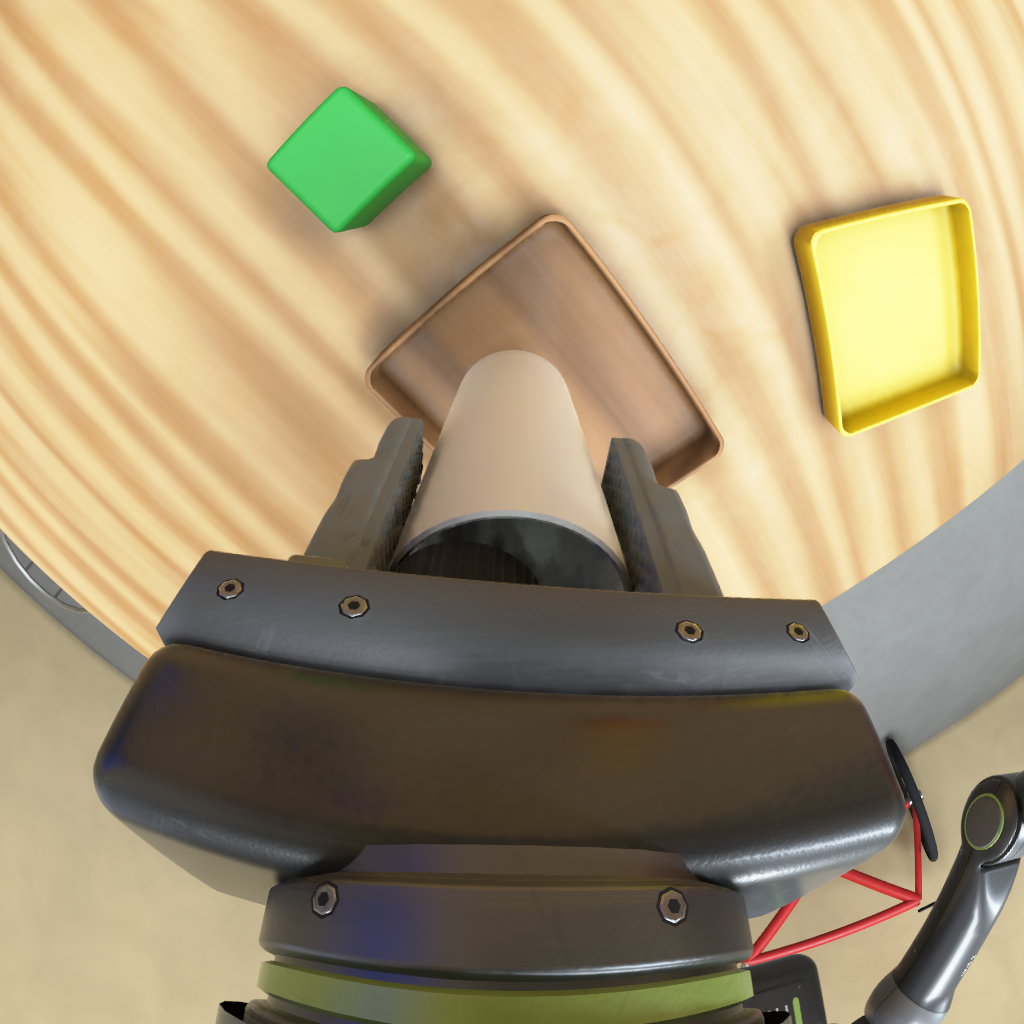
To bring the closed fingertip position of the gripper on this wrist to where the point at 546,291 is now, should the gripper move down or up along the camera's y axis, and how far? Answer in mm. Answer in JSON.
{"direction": "up", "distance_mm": 95}

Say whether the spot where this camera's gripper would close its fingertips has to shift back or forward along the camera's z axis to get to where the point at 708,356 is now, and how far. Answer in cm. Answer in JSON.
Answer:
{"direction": "forward", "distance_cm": 10.3}

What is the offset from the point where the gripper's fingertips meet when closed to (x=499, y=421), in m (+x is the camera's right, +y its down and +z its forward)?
(-0.005, -0.007, -0.021)

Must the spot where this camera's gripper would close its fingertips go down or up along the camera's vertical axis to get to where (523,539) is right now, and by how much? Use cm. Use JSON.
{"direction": "down", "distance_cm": 2.9}

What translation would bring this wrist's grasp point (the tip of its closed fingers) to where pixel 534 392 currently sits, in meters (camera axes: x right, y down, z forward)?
(0.007, -0.021, 0.003)

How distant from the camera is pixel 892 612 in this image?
1475 millimetres

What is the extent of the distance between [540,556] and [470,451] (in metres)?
0.058

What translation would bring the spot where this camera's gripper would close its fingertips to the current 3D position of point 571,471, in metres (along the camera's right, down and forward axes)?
(0.014, 0.009, -0.037)

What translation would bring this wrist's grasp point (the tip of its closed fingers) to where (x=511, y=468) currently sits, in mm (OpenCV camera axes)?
(-1, 9, -46)

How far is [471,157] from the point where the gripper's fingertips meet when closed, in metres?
0.163

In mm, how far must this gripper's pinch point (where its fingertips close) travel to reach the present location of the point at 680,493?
190

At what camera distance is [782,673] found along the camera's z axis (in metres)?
0.067

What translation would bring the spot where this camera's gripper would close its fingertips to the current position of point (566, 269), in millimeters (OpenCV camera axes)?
(27, -105, 75)

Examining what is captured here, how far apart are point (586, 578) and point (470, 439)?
0.054 metres

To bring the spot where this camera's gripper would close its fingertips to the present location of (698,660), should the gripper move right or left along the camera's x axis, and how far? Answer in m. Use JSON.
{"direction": "right", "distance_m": 0.026}

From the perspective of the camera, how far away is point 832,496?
31.8 centimetres

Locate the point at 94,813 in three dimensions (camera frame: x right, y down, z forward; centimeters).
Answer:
(-168.6, 121.8, 129.6)

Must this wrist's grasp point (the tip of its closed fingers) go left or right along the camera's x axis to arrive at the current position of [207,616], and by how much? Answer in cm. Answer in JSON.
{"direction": "left", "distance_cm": 4.6}

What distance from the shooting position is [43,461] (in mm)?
302

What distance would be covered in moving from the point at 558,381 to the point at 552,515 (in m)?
0.107
